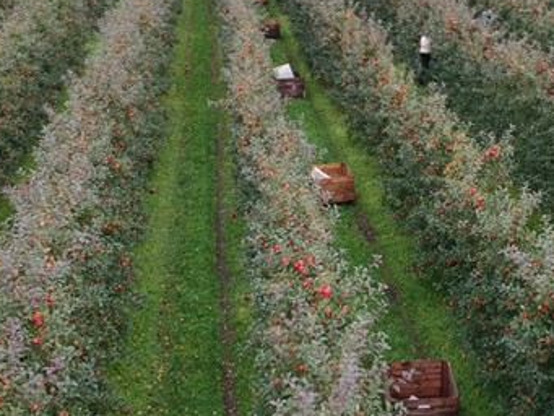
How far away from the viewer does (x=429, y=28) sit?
2697 cm

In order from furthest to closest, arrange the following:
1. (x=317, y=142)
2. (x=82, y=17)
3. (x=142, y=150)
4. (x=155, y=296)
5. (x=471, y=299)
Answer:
1. (x=82, y=17)
2. (x=317, y=142)
3. (x=142, y=150)
4. (x=155, y=296)
5. (x=471, y=299)

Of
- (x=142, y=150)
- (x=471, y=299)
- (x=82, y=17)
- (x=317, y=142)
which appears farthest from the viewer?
(x=82, y=17)

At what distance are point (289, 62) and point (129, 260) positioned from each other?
1796 cm

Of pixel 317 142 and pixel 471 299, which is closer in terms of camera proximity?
pixel 471 299

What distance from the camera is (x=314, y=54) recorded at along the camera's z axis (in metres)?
29.7

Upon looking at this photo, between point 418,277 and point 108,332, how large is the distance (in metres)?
5.46

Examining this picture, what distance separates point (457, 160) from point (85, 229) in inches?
227

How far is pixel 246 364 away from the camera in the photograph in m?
14.3

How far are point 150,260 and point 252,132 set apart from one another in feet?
9.70

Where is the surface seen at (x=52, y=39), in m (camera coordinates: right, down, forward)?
(-5.87, -4.50, 27.04)

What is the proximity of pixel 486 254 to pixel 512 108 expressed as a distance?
28.0 feet

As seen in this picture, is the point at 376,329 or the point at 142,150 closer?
the point at 376,329

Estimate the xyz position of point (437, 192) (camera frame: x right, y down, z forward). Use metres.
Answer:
(2.55, -0.25, 14.95)

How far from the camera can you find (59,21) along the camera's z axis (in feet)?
94.7

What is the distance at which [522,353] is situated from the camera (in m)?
11.2

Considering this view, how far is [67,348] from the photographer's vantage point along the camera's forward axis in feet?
34.1

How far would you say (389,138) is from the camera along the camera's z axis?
19.3 m

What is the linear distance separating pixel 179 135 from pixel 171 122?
1.10 metres

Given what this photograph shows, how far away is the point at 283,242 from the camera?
39.8ft

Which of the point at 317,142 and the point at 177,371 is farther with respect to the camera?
the point at 317,142

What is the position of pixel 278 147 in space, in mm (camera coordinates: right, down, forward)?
(42, -1001, 15813)

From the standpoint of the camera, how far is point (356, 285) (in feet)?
38.3
